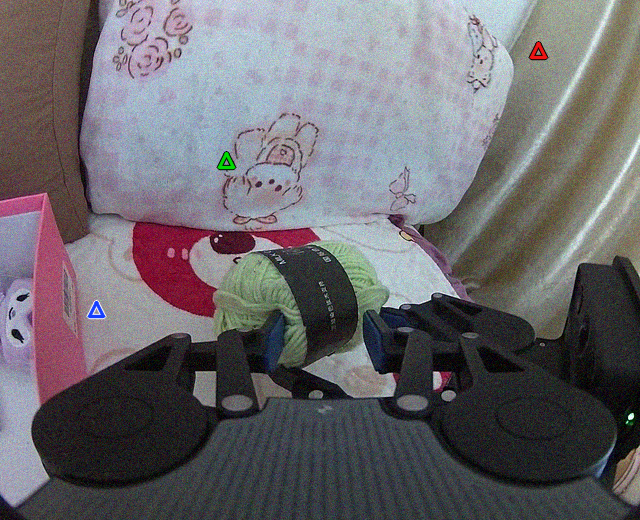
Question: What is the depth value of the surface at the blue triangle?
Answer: ~0.206 metres

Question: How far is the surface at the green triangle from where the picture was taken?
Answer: ~0.272 metres

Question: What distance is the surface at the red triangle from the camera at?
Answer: ~0.451 metres

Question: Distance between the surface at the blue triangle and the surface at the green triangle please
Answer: ~0.188 metres

